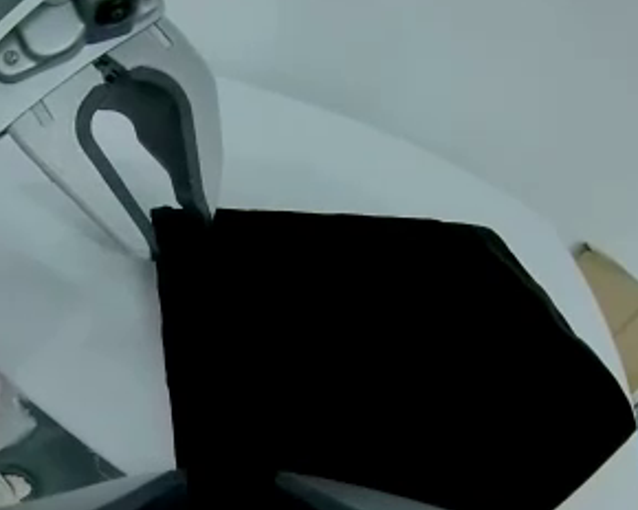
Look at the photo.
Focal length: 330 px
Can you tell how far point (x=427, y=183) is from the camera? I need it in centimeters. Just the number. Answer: 45.9
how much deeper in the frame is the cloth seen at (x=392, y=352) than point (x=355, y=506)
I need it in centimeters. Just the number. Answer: 11.9
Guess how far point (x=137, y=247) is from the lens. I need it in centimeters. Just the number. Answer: 15.4
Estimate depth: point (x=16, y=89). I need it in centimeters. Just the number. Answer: 9.5
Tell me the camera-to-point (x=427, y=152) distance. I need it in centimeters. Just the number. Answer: 58.5
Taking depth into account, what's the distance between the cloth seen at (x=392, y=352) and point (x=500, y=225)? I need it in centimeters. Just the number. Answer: 33.5
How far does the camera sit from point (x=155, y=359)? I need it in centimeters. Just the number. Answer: 15.1
